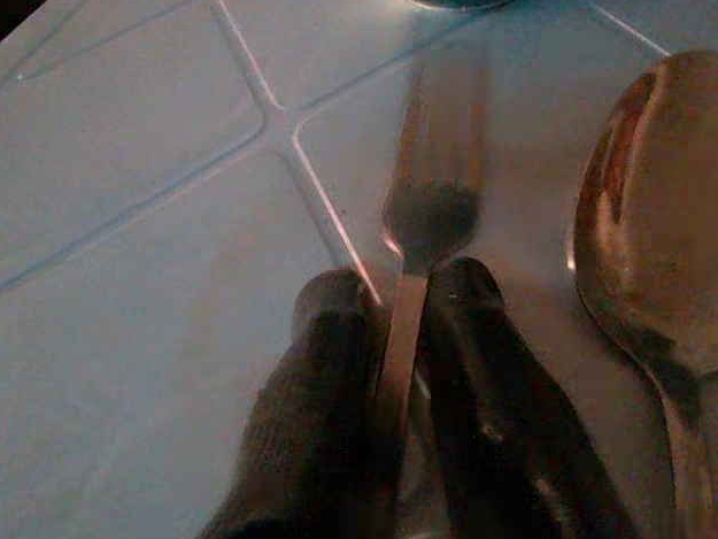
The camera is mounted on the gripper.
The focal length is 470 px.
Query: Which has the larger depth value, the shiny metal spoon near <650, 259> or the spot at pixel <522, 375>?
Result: The shiny metal spoon near <650, 259>
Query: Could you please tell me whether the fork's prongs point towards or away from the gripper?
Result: Away from the gripper
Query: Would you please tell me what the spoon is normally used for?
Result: It is normally used for scooping, stirring or eating food.
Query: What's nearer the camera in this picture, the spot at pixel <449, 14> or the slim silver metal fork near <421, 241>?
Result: The slim silver metal fork near <421, 241>
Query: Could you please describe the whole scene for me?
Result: Two dark gripper fingers reach over a pale tiled surface, with a metal fork between them. A shiny metal spoon lies to the right, and the edge of a rounded object shows at the top. The lighting is dim, with a bluish tint on the left and a warmer tint on the right.
